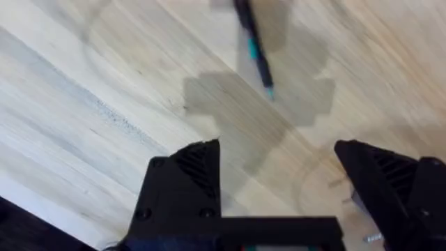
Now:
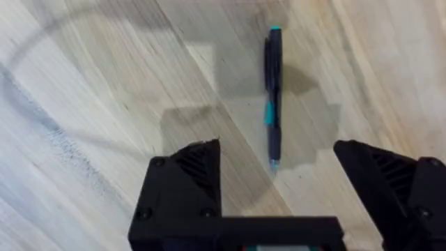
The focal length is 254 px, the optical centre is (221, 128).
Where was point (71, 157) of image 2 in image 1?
[114, 120]
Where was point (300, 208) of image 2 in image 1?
[306, 125]
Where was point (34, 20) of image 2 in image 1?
[60, 24]
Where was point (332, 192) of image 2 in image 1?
[332, 105]
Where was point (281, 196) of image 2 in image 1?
[285, 118]
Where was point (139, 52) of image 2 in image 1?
[136, 26]
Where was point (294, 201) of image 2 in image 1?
[298, 121]
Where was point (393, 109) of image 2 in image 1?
[374, 12]
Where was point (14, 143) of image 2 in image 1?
[75, 118]
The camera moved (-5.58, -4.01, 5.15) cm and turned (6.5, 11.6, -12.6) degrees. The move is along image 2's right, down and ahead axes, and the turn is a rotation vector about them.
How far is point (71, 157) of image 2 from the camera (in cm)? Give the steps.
Match in image 1: (114, 120)
Lens distortion: small
With the camera's turn undone = (114, 120) rotated by (-6.5, -11.6, 12.6) degrees = (49, 118)
Parallax in y = 118 - 157 = -39 px
Pixels from centre = 118 - 128 = -10 px
Depth = (focal length * move down - pixels from centre * move ahead) / parallax = (254 * (-4.01) - (-10) * 5.15) / (-39) = (-1018.54 - (-51.5)) / (-39) = -967.04 / (-39) = 24.8 cm
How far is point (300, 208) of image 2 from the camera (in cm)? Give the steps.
Match in image 1: (306, 125)
Lens distortion: small
With the camera's turn undone = (306, 125) rotated by (-6.5, -11.6, 12.6) degrees = (248, 166)
Parallax in x = 248 - 300 = -52 px
Pixels from centre = 248 - 221 = 27 px
Depth = (focal length * move right - pixels from centre * move ahead) / parallax = (254 * (-5.58) - 27 * 5.15) / (-52) = (-1417.32 - 139.05) / (-52) = -1556.37 / (-52) = 29.9 cm
